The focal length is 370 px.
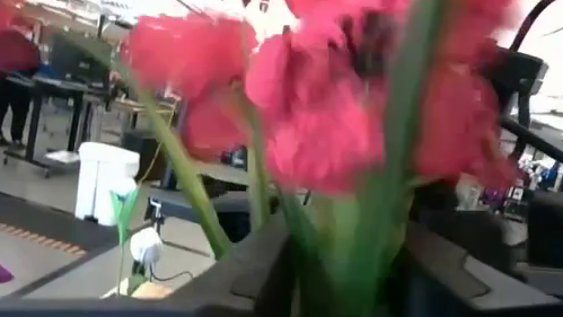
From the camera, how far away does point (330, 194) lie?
74 millimetres

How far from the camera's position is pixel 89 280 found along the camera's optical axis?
237.5cm

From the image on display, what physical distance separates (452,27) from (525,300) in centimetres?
4.9

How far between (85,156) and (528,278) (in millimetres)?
3558

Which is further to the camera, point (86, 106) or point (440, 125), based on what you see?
point (86, 106)

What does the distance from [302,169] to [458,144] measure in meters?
0.03

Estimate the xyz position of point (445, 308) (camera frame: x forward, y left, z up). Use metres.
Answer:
(0.062, -0.029, -0.026)

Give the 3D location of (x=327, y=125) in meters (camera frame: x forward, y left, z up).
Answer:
(0.072, -0.009, 0.006)

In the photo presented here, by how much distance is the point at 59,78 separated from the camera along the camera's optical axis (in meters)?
4.30

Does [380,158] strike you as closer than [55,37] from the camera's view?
Yes

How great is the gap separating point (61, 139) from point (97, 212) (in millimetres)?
1737

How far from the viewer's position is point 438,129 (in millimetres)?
73

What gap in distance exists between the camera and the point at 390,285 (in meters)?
0.09

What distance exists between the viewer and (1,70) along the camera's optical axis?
13.786ft

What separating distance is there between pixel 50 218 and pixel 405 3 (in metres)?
3.70

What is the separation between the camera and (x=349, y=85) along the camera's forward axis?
71 mm

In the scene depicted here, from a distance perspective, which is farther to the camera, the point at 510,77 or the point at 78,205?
the point at 78,205

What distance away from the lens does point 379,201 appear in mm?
74

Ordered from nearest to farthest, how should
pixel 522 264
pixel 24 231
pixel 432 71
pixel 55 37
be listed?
pixel 432 71 < pixel 522 264 < pixel 24 231 < pixel 55 37

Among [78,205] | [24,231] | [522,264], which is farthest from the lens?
[78,205]

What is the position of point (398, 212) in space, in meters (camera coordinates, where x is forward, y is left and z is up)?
(0.076, -0.025, -0.011)

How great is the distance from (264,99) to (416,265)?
0.04m

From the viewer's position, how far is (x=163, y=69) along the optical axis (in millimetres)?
94
